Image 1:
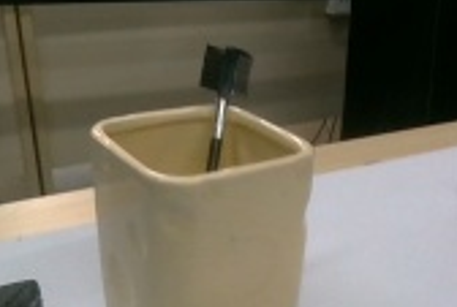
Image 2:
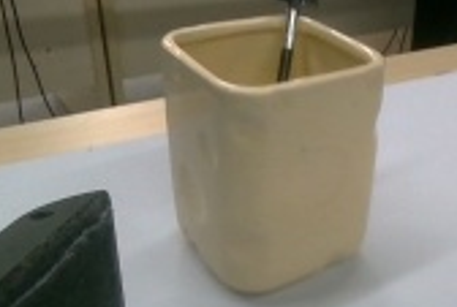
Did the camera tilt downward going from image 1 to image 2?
Yes
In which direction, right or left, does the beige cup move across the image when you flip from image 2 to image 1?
Left
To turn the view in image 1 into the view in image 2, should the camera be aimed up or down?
Down
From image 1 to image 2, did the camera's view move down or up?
Down
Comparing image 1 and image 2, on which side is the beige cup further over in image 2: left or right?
Right
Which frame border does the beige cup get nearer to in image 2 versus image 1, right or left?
Right
